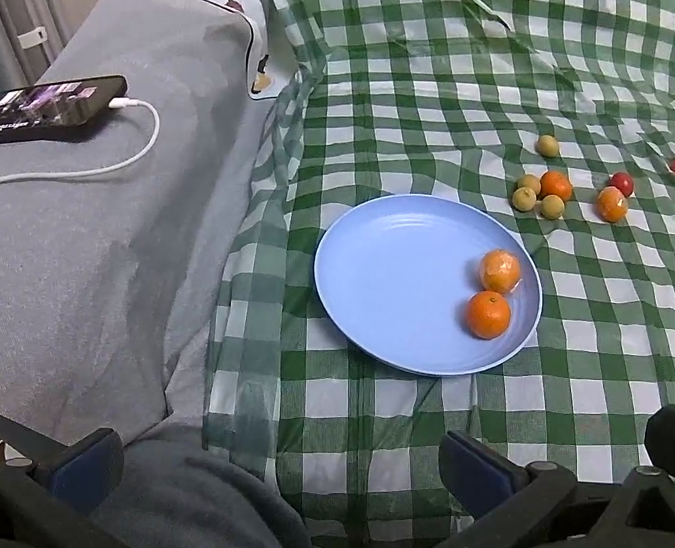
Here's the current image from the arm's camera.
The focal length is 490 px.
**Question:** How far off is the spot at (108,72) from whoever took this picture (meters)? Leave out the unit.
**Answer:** 0.377

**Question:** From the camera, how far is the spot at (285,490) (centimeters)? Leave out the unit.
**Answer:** 32.0

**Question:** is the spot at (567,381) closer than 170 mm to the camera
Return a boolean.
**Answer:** False

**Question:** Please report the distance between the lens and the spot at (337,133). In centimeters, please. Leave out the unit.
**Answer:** 57.5

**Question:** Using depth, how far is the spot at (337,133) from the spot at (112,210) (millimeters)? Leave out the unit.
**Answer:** 335

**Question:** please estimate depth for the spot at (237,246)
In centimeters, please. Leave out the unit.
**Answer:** 41.8

